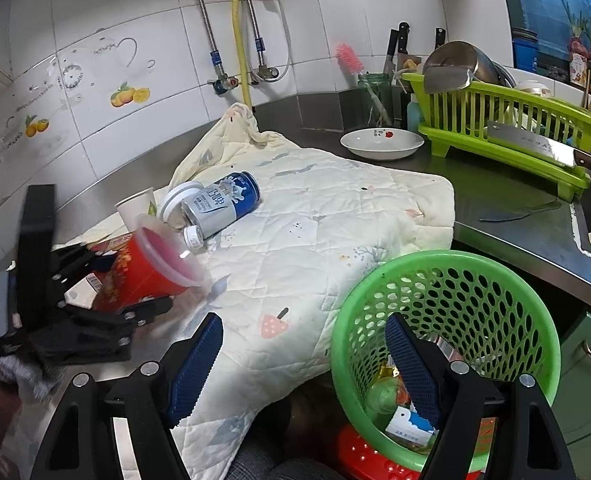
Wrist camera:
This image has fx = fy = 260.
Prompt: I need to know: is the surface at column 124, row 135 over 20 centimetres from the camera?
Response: Yes

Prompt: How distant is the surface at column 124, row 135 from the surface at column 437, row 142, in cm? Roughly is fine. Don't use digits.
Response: Sixty-nine centimetres

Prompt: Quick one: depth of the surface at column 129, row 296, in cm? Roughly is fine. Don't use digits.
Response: Nineteen centimetres

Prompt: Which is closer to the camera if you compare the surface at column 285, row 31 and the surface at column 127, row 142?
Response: The surface at column 127, row 142

